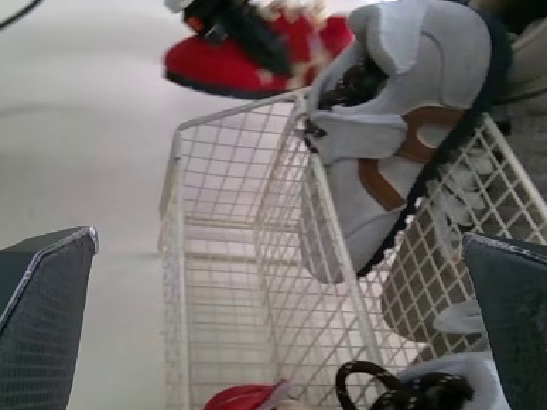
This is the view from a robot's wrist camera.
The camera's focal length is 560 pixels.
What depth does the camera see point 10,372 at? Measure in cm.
around 6.3 centimeters

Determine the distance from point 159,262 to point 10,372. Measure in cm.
around 33.1 centimeters

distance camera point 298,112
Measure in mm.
around 306 millimeters

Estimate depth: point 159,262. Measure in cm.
around 39.0 centimeters

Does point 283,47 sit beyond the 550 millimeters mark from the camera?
no

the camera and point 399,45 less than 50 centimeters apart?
yes

